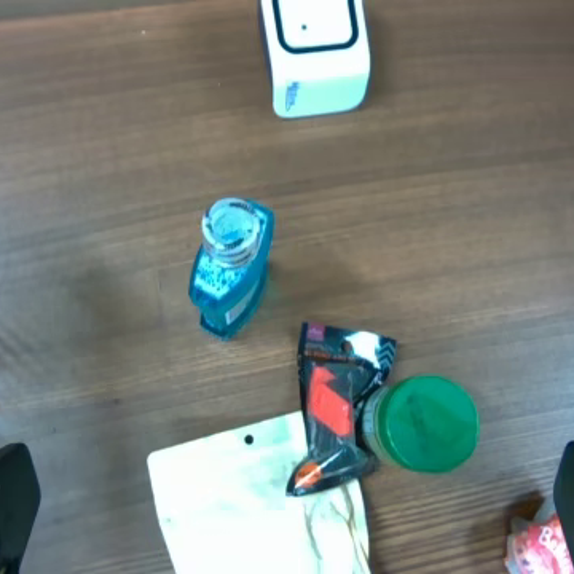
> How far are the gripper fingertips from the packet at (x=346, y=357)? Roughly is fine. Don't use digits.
thirteen inches
